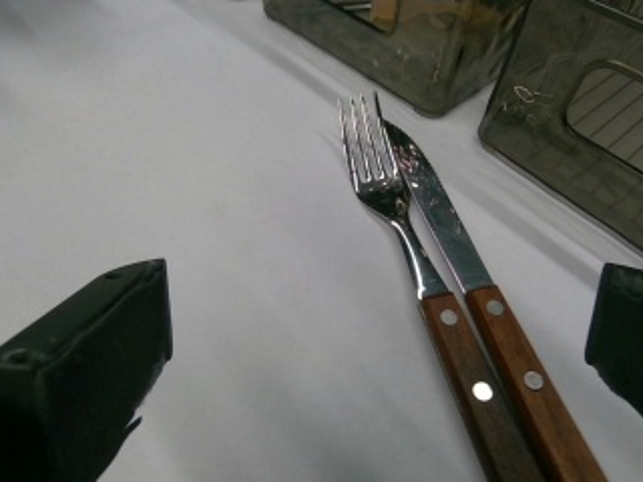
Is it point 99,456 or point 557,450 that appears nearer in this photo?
point 99,456

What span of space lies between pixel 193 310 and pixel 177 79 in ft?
0.485

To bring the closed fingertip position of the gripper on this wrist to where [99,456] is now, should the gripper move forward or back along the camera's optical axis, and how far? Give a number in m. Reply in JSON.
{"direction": "back", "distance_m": 0.046}

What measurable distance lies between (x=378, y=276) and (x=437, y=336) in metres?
0.033

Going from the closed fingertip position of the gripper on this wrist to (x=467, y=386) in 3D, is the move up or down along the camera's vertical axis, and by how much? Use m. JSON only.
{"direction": "down", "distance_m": 0.040}

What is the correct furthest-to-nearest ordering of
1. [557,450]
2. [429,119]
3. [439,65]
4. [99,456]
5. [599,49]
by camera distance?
[429,119], [439,65], [599,49], [557,450], [99,456]

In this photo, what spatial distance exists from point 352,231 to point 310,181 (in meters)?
0.034

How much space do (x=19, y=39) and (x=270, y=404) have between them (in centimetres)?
27.8

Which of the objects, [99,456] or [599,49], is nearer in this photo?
[99,456]

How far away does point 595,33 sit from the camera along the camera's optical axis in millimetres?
146

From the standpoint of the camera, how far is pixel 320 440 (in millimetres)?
135

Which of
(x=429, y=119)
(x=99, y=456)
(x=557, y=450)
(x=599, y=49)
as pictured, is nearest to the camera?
(x=99, y=456)

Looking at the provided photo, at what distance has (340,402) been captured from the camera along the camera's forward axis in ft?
0.466

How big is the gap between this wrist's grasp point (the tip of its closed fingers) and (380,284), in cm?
5.8

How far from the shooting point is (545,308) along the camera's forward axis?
162 mm

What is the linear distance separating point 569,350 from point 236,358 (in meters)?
0.117

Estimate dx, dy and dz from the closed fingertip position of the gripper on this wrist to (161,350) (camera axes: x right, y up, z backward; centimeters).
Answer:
(-4.2, -1.4, 2.8)

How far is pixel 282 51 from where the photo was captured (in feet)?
0.860

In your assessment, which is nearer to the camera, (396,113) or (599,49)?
(599,49)

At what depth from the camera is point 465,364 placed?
0.461 ft

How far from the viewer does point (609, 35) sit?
14.3cm

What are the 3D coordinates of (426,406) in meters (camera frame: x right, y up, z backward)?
(0.034, -0.054, -0.141)

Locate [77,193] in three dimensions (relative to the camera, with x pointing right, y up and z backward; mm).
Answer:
(-109, 21, -197)

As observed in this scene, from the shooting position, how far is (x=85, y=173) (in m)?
0.204

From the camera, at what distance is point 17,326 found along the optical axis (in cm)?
15.9

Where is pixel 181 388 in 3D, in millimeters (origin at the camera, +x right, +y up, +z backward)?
(-46, -49, -146)

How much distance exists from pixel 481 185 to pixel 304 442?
134 millimetres
